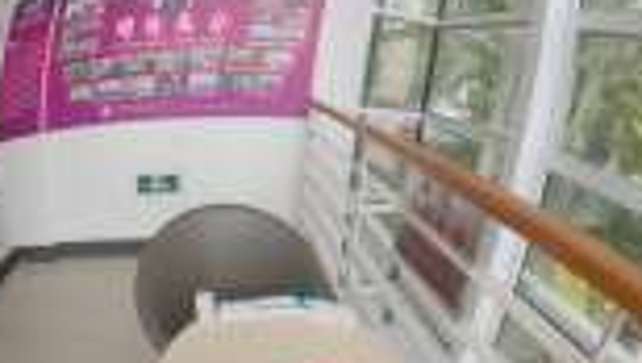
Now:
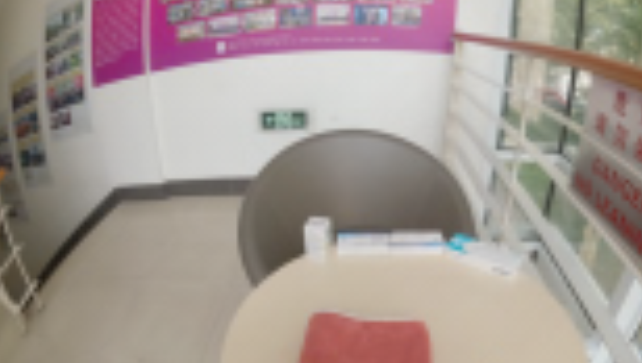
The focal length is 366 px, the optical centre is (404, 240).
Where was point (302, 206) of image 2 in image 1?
[185, 275]
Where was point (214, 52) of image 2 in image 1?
[99, 115]
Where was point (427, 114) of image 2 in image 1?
[283, 177]
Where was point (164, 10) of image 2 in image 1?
[60, 69]
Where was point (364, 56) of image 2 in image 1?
[229, 122]
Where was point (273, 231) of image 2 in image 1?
[163, 298]
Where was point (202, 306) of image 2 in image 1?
out of view
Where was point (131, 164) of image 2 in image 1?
[27, 224]
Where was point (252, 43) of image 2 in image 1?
[132, 109]
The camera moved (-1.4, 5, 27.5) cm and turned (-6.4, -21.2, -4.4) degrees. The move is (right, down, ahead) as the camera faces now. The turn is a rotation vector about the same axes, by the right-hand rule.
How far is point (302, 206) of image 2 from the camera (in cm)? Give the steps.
Match in image 1: (185, 275)
Lens distortion: too large to triangulate
Depth ≈ 127.1 cm
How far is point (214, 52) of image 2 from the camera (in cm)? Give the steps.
Match in image 1: (99, 115)
Lens distortion: too large to triangulate
Depth ≈ 201.8 cm
